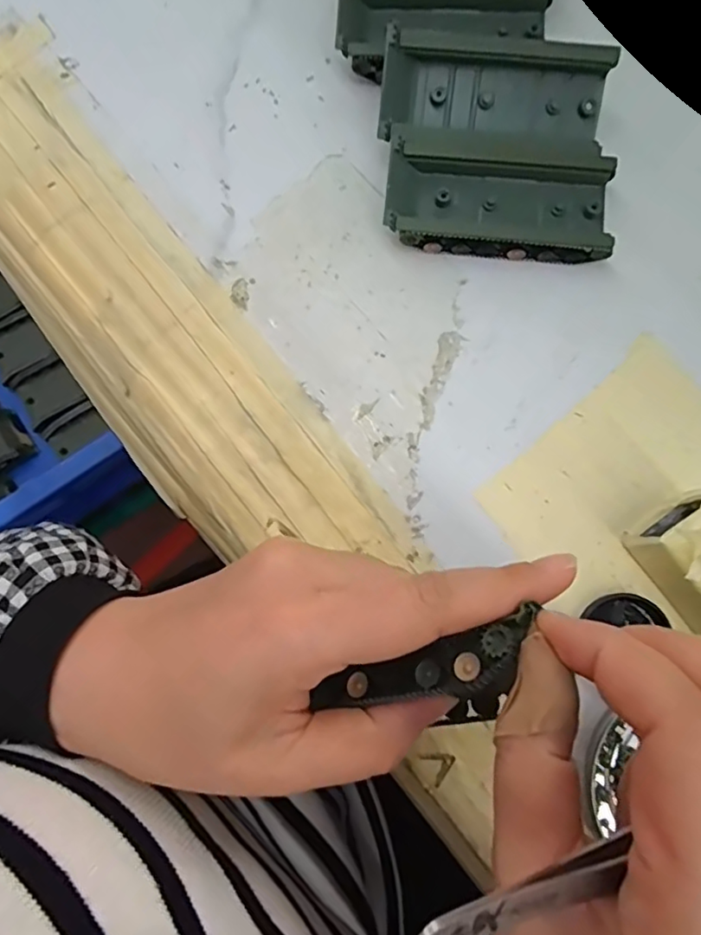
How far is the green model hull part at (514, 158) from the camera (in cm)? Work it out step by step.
Edges: (388, 160), (616, 160)
Physical size ~ 10.1 cm
Apparent size = 616 - 388 = 228 px
Focal length ~ 570 px
Distance = focal length * physical size / apparent size = 570 * 10.1 / 228 = 25.2 cm
